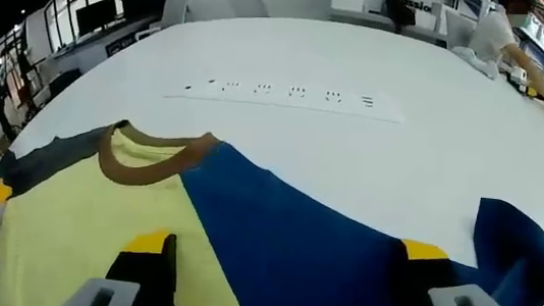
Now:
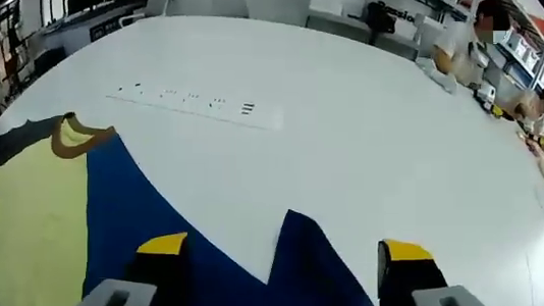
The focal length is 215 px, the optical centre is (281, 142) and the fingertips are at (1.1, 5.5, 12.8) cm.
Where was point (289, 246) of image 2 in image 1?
[487, 230]
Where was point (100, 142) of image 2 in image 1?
[199, 156]
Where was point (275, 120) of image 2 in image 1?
[396, 111]
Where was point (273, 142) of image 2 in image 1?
[411, 132]
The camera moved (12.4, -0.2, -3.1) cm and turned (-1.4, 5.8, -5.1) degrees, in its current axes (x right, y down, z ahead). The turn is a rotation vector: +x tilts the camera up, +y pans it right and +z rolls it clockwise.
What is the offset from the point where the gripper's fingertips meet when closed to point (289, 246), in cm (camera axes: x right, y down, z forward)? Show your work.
In image 1: (487, 230)
Lens distortion: too large to triangulate
Depth by eye ≈ 15.0 cm
Right of the camera ≈ 0.6 cm
Down from the camera ≈ 7.8 cm
From the fingertips = (right, down, depth) − fingertips = (0.6, 7.8, 15.0) − (1.1, 5.5, 12.8) = (-0.5, 2.3, 2.2) cm
If I closed now, would that point be between the fingertips? no
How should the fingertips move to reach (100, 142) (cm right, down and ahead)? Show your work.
In image 1: (199, 156)
Lens distortion: too large to triangulate
Depth by eye ≈ 18.6 cm
Right of the camera ≈ -21.2 cm
Down from the camera ≈ -0.1 cm
From the fingertips = (right, down, depth) − fingertips = (-21.2, -0.1, 18.6) − (1.1, 5.5, 12.8) = (-22.3, -5.6, 5.8) cm
If I closed now, would that point be between the fingertips? no
